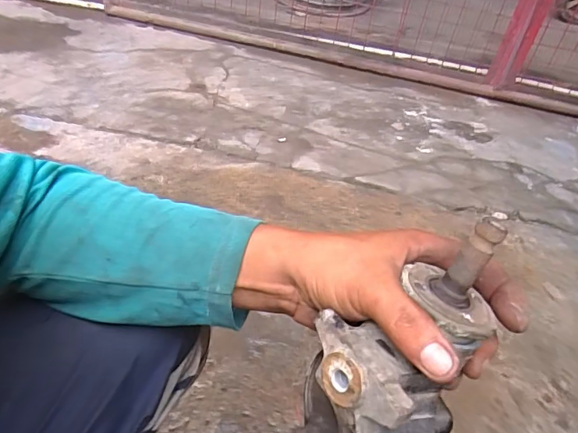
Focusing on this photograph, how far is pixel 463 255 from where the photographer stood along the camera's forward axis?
0.843 feet

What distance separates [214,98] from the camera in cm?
119.9

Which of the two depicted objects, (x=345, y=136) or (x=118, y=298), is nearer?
(x=118, y=298)

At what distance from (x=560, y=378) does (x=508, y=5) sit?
3.421 feet

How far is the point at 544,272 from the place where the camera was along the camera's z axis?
2.994ft

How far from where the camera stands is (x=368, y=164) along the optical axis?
109.5cm

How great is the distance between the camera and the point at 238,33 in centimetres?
143.1

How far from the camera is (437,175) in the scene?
1089 mm

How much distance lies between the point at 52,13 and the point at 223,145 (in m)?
0.87

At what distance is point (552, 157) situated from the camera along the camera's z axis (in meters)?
1.21

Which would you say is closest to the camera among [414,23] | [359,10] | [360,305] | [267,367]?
[360,305]

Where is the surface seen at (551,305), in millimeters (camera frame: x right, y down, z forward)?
(479, 160, 858)

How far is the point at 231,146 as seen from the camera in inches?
41.31

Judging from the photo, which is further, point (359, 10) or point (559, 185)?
point (359, 10)

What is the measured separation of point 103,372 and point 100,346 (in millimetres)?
18

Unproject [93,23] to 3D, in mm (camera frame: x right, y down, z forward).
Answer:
(-625, -619, 1415)

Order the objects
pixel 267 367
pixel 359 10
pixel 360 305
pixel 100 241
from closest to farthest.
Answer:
pixel 360 305
pixel 100 241
pixel 267 367
pixel 359 10

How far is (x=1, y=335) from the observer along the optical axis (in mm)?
338

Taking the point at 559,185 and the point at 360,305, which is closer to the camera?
the point at 360,305

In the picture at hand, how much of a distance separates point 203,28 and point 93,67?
1.307ft

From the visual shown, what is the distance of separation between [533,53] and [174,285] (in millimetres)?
1446

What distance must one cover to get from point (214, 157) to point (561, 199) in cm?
81.0

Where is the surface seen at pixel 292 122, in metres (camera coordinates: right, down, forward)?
(0.009, -0.243, 1.163)
